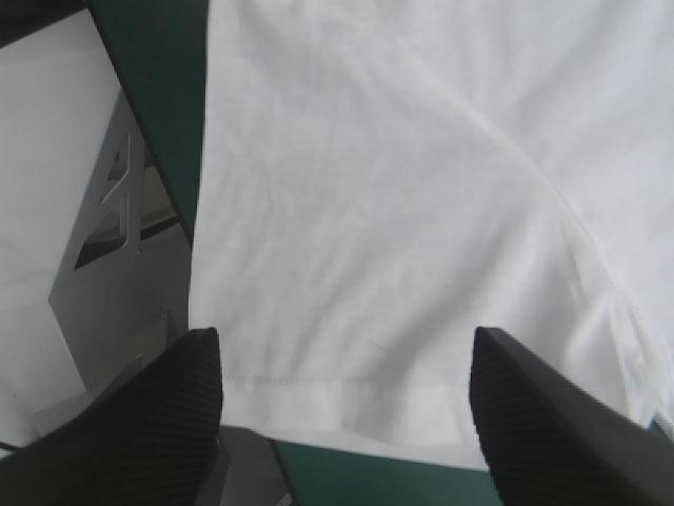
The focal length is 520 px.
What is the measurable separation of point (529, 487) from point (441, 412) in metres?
0.14

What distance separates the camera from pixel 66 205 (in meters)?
0.35

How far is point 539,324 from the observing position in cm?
21.9

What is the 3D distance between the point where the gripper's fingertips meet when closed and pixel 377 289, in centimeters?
10.3

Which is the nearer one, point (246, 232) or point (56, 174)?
point (246, 232)

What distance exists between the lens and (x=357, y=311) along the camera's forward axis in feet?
0.74

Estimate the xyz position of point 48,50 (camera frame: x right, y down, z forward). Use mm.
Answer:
(-160, -99, 292)

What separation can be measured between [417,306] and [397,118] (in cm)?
8.0

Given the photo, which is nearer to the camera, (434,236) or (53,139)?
(434,236)

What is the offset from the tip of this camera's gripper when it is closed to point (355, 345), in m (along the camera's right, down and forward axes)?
(0.007, 0.019, 0.103)

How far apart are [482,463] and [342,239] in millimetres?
114

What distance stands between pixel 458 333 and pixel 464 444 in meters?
0.05

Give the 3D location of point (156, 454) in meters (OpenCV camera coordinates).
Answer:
(-0.029, 0.037, 0.085)

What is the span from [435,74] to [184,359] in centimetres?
16.1

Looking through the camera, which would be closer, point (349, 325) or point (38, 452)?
point (38, 452)

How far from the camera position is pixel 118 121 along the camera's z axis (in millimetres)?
333

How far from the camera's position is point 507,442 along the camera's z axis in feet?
0.33

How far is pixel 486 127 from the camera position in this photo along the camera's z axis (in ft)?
0.71

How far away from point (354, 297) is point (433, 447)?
7.3 cm

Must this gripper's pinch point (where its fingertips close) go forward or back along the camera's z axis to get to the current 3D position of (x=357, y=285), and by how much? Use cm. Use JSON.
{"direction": "forward", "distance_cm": 10.2}

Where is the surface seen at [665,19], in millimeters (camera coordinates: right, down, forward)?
(132, -84, 211)

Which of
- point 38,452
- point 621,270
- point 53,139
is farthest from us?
point 53,139

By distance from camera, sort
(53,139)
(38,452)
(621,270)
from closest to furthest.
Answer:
(38,452) < (621,270) < (53,139)

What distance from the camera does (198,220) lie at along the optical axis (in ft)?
0.74

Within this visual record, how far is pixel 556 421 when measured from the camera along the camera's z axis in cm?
8.0

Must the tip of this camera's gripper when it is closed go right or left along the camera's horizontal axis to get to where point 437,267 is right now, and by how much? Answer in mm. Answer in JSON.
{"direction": "right", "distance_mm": 42}

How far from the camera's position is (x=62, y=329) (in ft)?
1.30
